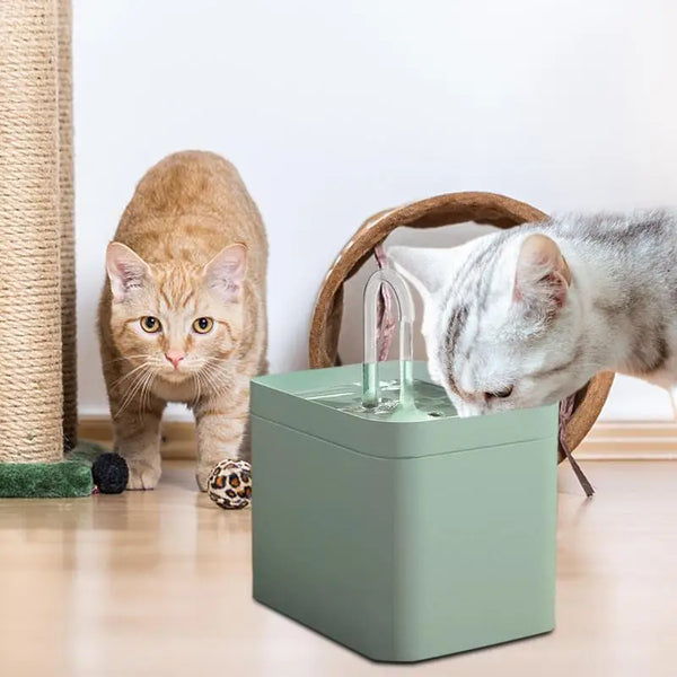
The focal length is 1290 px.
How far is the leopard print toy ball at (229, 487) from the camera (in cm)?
225.0
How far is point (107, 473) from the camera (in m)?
2.344
